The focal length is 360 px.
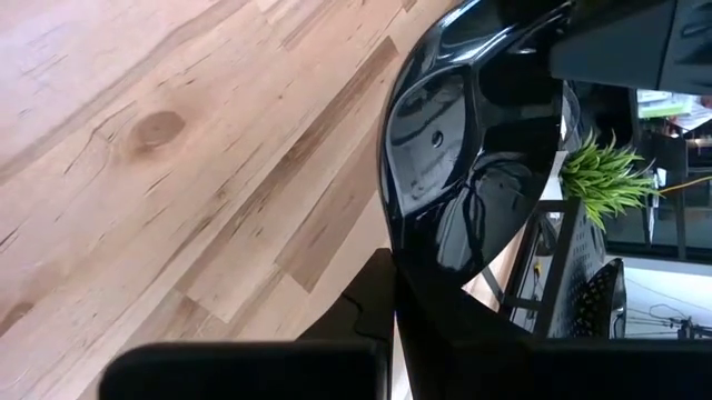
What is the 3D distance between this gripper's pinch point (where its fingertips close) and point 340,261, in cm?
19.5

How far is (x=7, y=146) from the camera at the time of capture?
0.154 metres

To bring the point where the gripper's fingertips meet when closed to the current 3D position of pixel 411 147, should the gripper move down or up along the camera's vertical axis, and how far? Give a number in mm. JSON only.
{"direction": "up", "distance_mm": 35}

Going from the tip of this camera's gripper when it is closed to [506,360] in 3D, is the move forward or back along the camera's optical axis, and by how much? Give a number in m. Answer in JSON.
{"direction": "back", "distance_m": 0.069}

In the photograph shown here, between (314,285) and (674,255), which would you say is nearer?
(314,285)

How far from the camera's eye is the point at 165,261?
0.660 ft

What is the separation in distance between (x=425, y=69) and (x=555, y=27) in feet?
0.168

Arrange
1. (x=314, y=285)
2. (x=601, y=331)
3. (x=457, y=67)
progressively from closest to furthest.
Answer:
(x=457, y=67), (x=314, y=285), (x=601, y=331)

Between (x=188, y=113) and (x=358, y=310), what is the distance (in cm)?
18.8

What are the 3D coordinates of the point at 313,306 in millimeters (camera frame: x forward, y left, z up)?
(279, 38, -82)

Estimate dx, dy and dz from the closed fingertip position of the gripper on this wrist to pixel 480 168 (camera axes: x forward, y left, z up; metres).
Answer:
(0.013, -0.029, 0.029)

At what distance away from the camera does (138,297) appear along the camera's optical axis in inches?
7.53

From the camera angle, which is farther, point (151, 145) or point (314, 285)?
point (314, 285)

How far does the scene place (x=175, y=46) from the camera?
203mm

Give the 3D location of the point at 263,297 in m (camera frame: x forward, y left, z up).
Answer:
(0.247, 0.068, -0.067)

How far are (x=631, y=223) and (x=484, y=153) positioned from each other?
4.842 meters

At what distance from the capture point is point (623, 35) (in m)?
0.114

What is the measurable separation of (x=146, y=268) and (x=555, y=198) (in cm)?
49.8

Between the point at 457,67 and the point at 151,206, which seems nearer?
the point at 457,67

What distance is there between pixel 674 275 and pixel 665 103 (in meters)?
2.883

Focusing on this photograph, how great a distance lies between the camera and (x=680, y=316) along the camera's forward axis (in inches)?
140.53

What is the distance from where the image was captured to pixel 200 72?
21.4cm

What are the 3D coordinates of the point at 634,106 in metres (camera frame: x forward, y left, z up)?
(1.970, -1.497, 0.518)

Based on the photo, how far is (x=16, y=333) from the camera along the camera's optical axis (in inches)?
6.18

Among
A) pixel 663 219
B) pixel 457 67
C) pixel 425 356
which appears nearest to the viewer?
pixel 425 356

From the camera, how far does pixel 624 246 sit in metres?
4.157

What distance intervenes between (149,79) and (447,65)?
0.166 m
